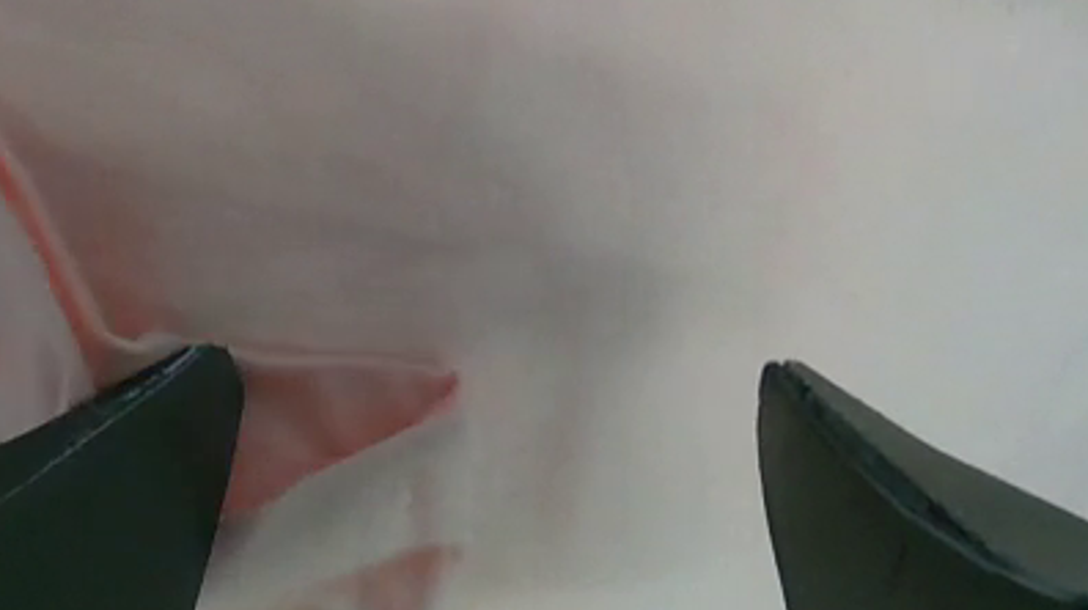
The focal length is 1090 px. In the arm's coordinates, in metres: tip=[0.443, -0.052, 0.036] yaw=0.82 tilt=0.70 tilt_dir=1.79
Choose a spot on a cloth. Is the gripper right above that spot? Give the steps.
Cloth: pixel (583, 4)
Where the gripper would land: (443, 332)
Offset right in the picture ≈ 0.021 m
Offset up in the picture ≈ 0.049 m
Picture right, in the arm's axes = (cos(yaw), sin(yaw)) = (cos(0.82), sin(0.82)) = (0.682, 0.731)
Picture up, in the arm's axes = (-sin(yaw), cos(yaw)) = (-0.731, 0.682)
Move = offset right × picture right + offset up × picture up = 0.021 × (0.682, 0.731) + 0.049 × (-0.731, 0.682) = (-0.021, 0.049) m
Goal = tip + move = (0.443, -0.052) + (-0.021, 0.049) = (0.422, -0.003) m
Length of the move = √((-0.021)² + 0.049²) = 0.053 m
Lined up (within 0.02 m)? 0.053 ≥ 0.02, so no
